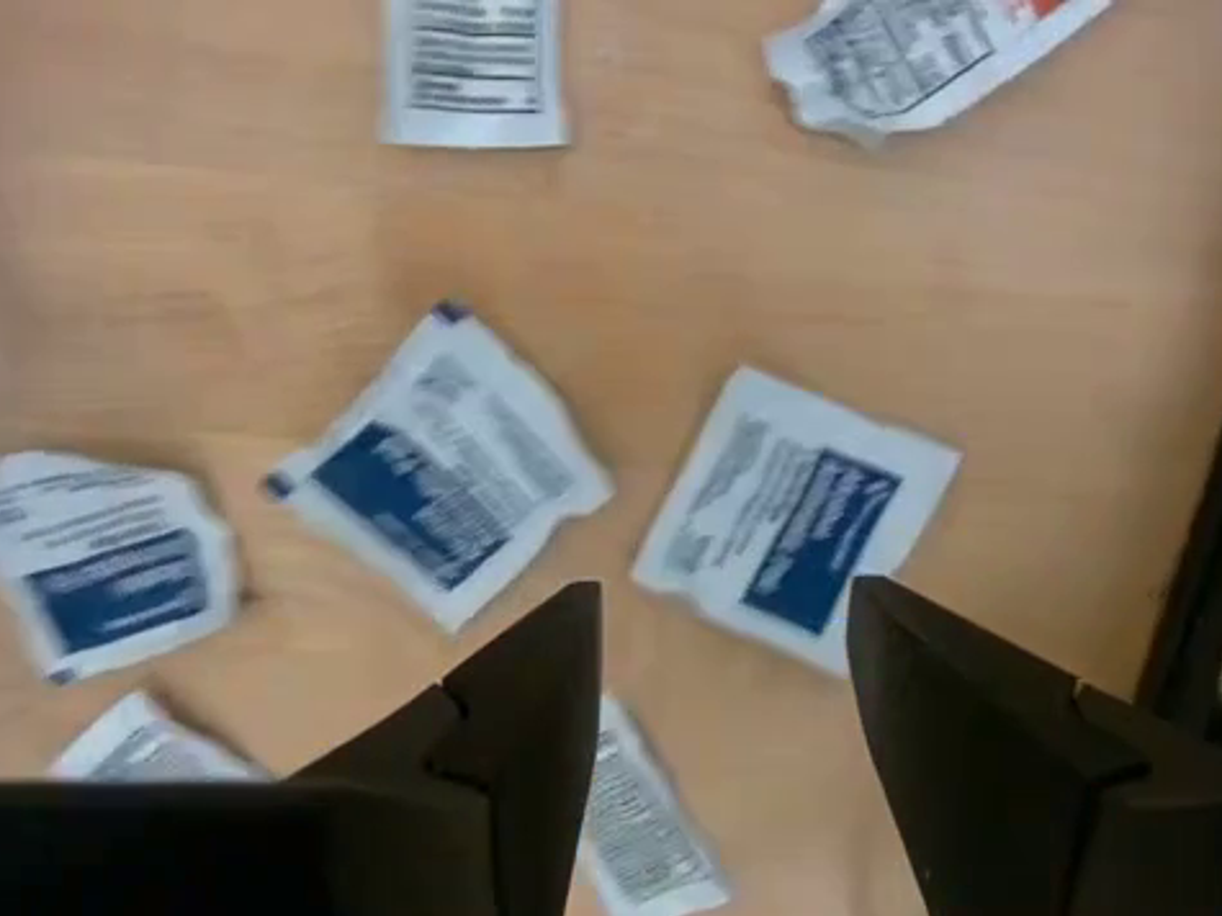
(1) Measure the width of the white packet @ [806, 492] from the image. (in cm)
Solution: approximately 5 cm
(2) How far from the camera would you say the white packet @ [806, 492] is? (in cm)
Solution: approximately 17 cm
